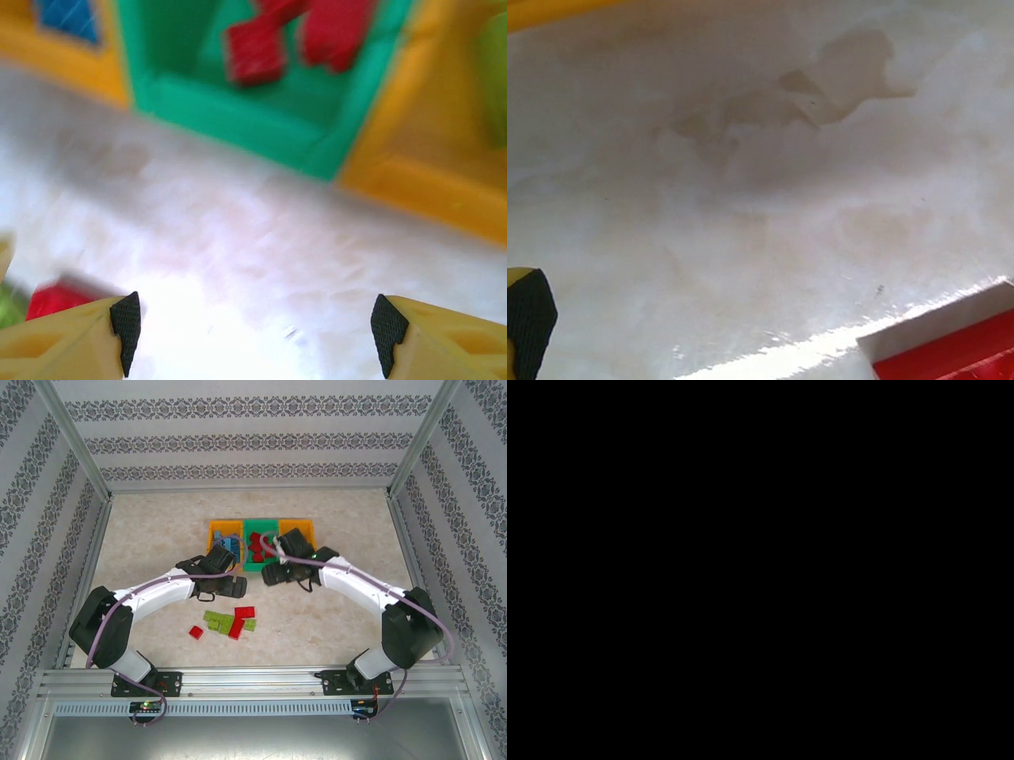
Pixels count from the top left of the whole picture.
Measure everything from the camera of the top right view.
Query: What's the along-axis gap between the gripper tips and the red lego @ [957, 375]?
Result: About 3.0 cm
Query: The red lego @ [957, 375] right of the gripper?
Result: Yes
